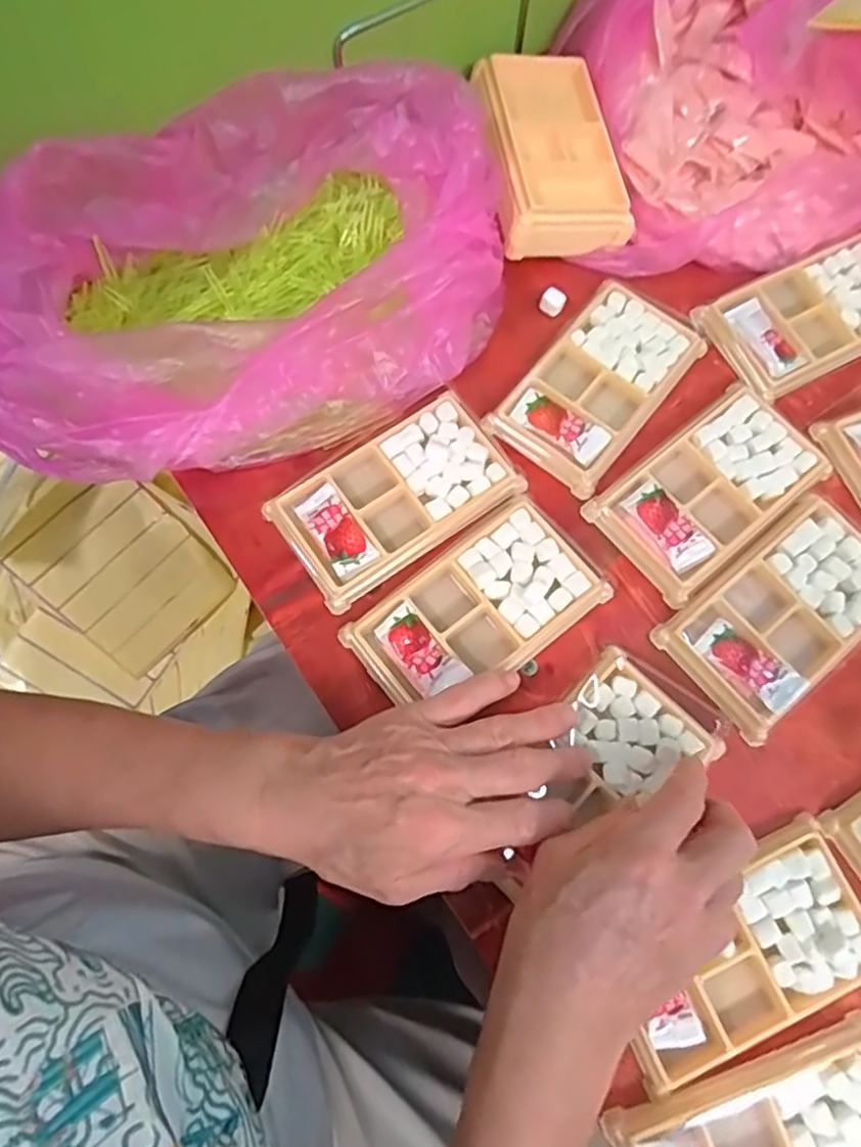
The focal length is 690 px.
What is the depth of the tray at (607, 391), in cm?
43.4
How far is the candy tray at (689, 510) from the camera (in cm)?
41.4
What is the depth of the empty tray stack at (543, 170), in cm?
45.9
